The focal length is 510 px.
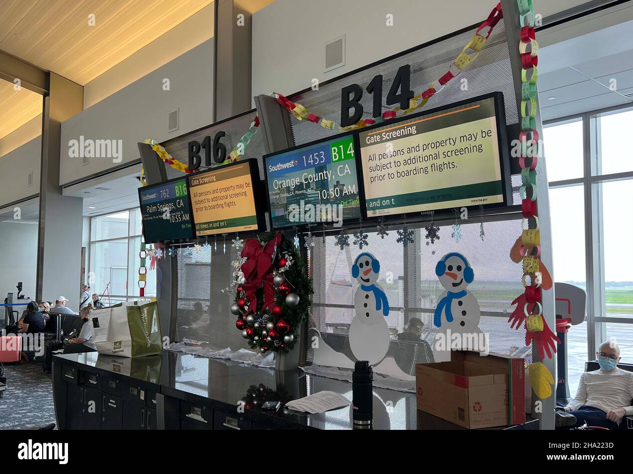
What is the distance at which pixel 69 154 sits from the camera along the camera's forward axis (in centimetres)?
1002

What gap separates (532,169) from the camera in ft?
7.59

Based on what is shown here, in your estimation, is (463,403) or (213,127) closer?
(463,403)

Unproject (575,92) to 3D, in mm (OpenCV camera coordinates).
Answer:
(3190, -1785, 6341)

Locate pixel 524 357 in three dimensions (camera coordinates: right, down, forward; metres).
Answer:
(1.01, 0.59, 2.51)

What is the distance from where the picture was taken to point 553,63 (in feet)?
15.3

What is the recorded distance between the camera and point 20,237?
17079 mm

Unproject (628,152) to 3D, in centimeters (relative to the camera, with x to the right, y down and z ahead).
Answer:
(424, -114, 699)

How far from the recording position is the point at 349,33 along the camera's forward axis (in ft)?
15.3

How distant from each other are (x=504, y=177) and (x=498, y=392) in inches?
38.4

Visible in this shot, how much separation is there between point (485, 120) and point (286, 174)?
1.54 metres

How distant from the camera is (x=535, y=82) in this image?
231 centimetres

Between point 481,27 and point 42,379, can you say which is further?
point 42,379

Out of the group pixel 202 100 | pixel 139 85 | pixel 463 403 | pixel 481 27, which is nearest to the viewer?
pixel 463 403

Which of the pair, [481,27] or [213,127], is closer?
[481,27]

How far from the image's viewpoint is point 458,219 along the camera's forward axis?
9.08 feet

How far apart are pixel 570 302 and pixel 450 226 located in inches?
160

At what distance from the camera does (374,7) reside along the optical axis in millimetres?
4462

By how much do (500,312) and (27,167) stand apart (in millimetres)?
12080

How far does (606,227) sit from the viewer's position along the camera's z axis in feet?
23.9

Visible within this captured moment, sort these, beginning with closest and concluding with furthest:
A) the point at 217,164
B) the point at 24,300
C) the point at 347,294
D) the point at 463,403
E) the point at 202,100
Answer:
the point at 463,403 < the point at 347,294 < the point at 217,164 < the point at 202,100 < the point at 24,300

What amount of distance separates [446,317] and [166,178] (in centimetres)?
344

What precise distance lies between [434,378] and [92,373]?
2916 mm
